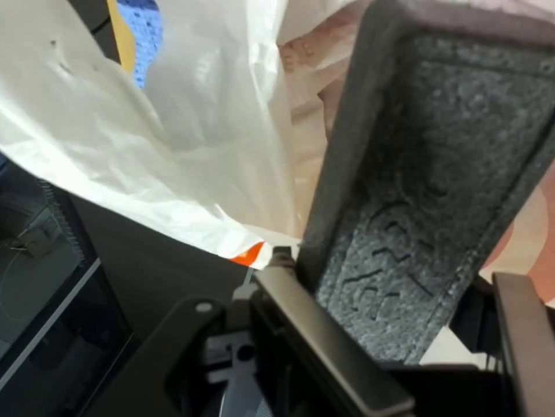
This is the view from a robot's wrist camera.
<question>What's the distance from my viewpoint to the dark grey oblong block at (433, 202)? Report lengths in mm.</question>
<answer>108 mm</answer>
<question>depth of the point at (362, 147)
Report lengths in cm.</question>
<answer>9.8 cm</answer>
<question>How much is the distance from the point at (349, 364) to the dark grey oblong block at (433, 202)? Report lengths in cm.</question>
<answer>4.8 cm</answer>
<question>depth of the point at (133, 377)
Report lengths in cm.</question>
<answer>8.5 cm</answer>
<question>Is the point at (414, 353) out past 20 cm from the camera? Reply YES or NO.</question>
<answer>NO</answer>
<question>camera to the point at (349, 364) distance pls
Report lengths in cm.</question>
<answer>8.4 cm</answer>
